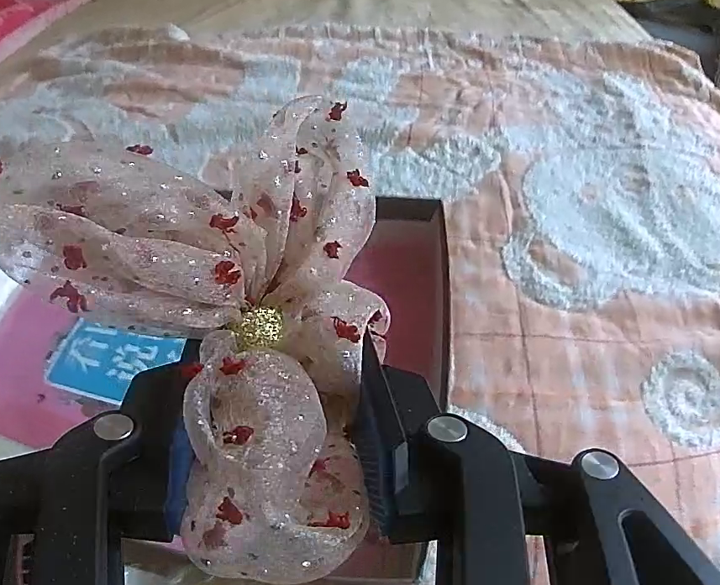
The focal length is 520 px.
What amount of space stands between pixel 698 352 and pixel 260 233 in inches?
10.78

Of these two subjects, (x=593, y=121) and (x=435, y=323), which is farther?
(x=593, y=121)

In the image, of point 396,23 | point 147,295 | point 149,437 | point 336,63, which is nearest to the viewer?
point 149,437

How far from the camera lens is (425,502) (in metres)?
0.077

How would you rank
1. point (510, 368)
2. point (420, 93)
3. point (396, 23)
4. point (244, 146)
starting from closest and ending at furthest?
point (510, 368) → point (244, 146) → point (420, 93) → point (396, 23)

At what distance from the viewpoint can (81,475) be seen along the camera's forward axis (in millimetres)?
66

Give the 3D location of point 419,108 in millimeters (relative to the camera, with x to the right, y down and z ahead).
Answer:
(60, -173, 469)

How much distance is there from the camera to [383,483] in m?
0.082

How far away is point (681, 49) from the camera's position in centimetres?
53.4

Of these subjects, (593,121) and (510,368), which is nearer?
(510,368)

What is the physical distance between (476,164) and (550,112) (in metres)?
0.131

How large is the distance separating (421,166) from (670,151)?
246 millimetres

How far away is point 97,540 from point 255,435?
1.85 inches

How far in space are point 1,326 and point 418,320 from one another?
275 mm

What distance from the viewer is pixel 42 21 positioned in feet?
2.688

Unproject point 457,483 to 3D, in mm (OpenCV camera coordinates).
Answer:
(16, 30, 75)

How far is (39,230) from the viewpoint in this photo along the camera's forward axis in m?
0.108

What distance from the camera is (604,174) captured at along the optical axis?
0.389 metres

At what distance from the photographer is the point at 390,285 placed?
1.023 feet

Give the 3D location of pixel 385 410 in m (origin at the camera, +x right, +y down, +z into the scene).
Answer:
(0.005, 0.023, 0.097)

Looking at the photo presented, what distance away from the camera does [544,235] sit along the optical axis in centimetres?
34.2
